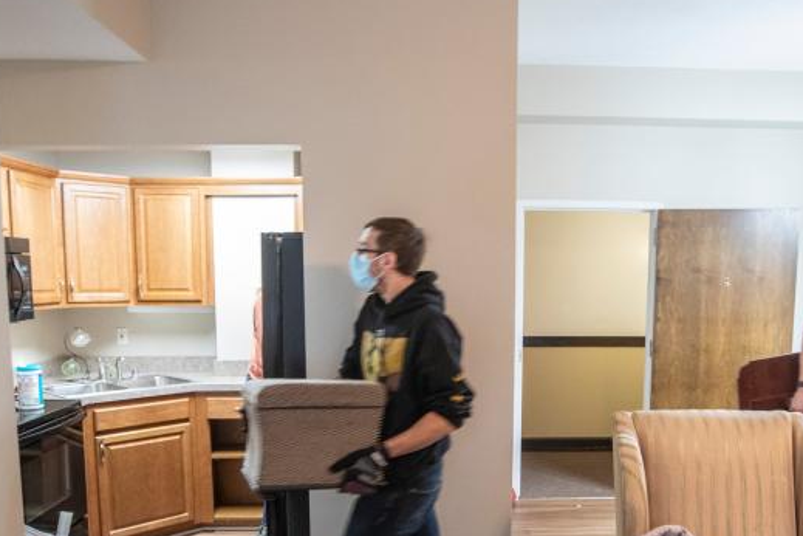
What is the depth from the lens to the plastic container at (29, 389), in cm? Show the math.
Edges: (27, 364), (31, 410)
Physical size parallel to the image plane: about 21.4 cm
Apparent size = sqrt((31 - 27)^2 + (410 - 364)^2) = 46 px
Focal length: about 820 px
Distance = focal length * physical size / apparent size = 820 * 21.4 / 46 = 381.5 cm
